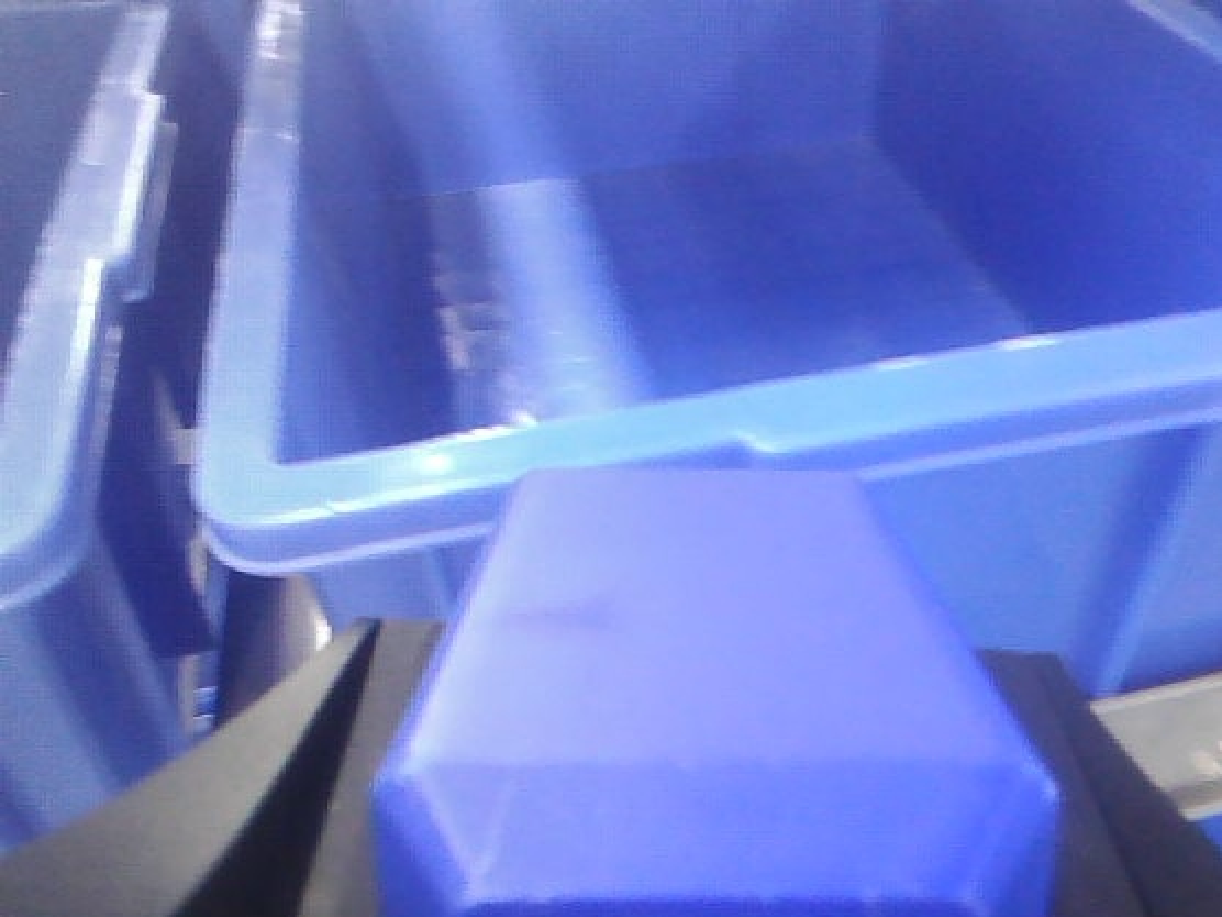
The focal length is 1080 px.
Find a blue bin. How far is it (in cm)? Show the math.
Position in the image: (711, 775)
Edges: (387, 761), (1038, 761)
Apparent size = 1038 - 387 = 651 px
True size ≈ 4.3 cm
Distance = focal length × true size / apparent size = 1080 × 4.3 / 651 = 7.1 cm
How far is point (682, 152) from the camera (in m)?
0.689
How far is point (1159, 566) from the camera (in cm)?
33.1
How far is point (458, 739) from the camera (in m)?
0.072
